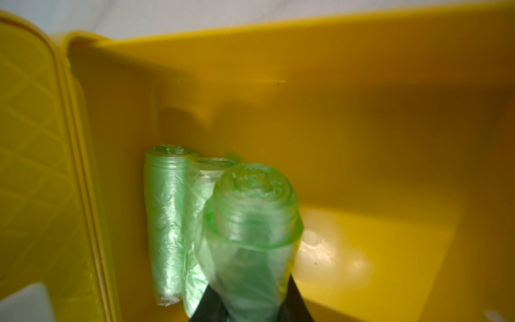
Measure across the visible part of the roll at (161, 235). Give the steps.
True size ≈ 10.6 cm
Edges: (155, 296), (172, 145)
Size in pixels = √((172 − 155)² + (296 − 145)²) = 152 px
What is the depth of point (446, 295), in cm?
9.5
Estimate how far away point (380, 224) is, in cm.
10.1
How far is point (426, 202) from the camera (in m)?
0.090
